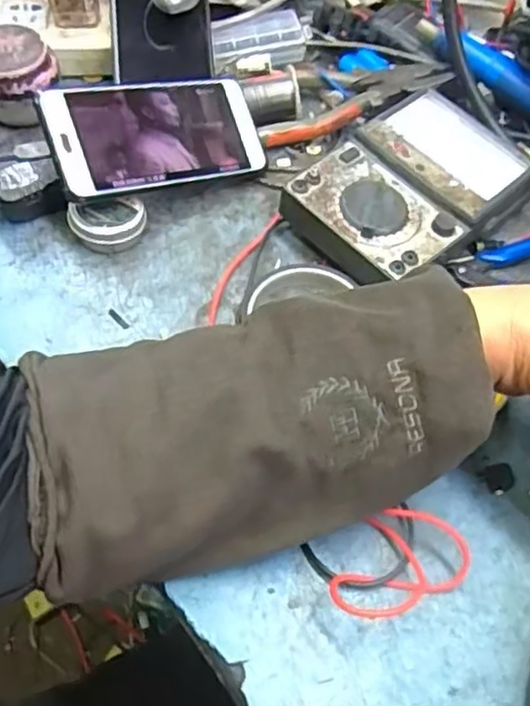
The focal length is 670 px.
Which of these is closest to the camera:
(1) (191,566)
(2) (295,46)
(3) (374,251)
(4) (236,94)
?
(1) (191,566)

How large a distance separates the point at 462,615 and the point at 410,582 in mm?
32

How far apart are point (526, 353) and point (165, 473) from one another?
6.84 inches

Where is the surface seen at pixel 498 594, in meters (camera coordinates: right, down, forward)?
(0.127, 0.132, 0.364)

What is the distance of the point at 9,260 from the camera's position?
46.0 centimetres

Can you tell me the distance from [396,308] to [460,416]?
5.8cm

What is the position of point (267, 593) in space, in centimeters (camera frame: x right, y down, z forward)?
(0.2, 12.6, 35.7)

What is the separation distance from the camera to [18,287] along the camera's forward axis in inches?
17.64

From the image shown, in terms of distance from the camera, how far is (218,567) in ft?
1.142

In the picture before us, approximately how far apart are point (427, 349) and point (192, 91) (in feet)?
0.979

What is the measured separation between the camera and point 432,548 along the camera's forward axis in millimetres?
376

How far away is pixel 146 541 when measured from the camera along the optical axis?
1.015 ft

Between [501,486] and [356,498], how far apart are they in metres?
0.118

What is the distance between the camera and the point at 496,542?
14.91 inches

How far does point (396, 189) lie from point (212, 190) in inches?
5.50

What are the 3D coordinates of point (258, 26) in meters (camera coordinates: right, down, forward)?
(-0.006, -0.280, 0.574)

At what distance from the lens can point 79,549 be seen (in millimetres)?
304

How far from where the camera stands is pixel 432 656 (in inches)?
13.57

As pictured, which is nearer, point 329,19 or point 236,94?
point 236,94

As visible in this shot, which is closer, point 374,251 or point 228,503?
point 228,503

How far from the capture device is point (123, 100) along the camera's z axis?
0.468 meters

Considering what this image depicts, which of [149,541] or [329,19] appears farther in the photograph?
[329,19]

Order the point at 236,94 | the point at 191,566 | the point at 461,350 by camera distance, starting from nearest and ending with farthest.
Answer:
the point at 461,350 → the point at 191,566 → the point at 236,94
